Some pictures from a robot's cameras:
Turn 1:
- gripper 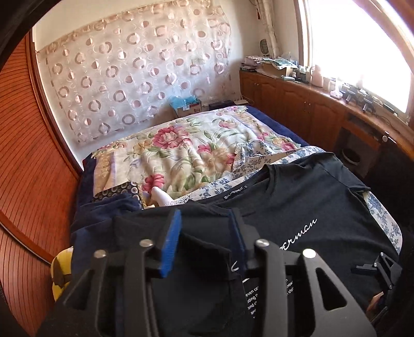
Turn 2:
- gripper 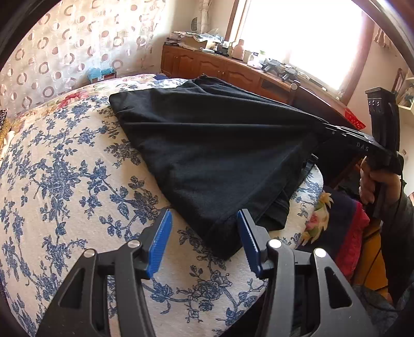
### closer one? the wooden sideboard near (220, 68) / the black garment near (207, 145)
The black garment.

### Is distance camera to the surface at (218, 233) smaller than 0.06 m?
No.

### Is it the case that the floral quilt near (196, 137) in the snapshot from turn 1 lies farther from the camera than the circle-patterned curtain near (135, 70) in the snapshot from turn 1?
No.

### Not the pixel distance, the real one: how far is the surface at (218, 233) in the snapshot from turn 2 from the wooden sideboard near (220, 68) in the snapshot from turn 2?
1.54 m.

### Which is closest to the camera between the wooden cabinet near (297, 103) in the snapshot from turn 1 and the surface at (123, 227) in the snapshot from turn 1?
The surface at (123, 227) in the snapshot from turn 1.

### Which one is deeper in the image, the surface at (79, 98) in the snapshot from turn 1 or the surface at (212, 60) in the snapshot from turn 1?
The surface at (212, 60) in the snapshot from turn 1.

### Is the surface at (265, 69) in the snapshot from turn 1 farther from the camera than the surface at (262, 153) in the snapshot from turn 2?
Yes.

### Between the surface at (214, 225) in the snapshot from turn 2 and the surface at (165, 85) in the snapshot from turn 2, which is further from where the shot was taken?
The surface at (165, 85) in the snapshot from turn 2.

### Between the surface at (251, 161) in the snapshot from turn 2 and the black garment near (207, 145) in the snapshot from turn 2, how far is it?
0.05 m.

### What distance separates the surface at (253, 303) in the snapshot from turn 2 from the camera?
0.10 m.

